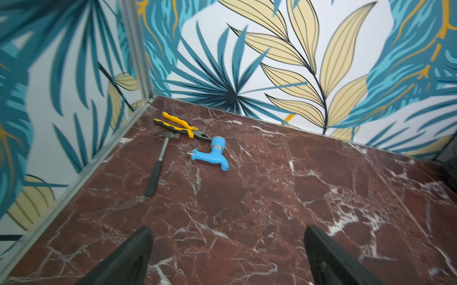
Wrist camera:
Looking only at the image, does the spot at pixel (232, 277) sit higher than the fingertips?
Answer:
no
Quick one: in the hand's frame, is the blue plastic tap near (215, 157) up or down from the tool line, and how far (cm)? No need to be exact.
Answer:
down 13 cm
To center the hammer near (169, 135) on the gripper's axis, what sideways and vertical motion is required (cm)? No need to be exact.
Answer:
left 16 cm / down 9 cm
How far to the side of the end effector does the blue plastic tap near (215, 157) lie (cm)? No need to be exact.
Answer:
left 3 cm
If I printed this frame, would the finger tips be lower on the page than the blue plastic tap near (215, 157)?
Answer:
yes
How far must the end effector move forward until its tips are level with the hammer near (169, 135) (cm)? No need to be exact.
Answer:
33 cm
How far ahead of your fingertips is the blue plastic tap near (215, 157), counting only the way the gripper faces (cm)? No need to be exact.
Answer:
28 cm
